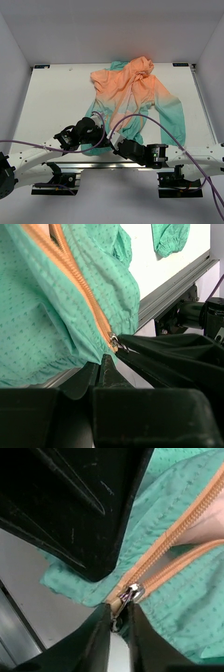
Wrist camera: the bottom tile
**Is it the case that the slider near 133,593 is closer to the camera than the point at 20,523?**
No.

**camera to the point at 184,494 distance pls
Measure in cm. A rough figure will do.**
16 centimetres.

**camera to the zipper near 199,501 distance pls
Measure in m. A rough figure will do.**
0.16 metres.

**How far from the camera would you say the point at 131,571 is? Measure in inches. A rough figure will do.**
6 inches.

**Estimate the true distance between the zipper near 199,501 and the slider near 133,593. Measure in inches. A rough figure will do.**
2 inches.

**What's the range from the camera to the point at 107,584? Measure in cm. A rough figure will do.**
14 centimetres.

